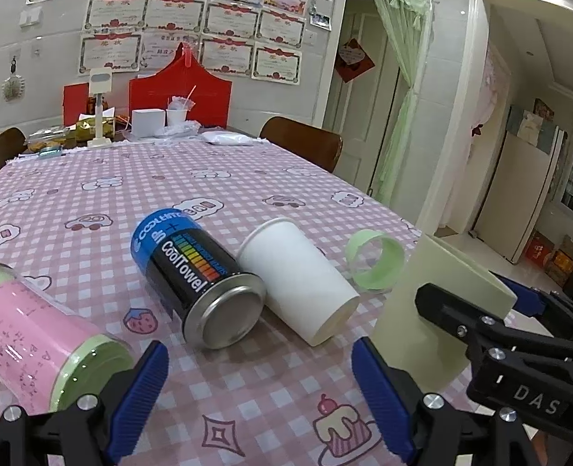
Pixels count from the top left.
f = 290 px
Point to a blue-black CoolTowel can. -> (x=196, y=277)
How far is the white paper cup at (x=298, y=282) from where the picture was taken, in inches? -> It's roughly 7.9 inches from the lens.
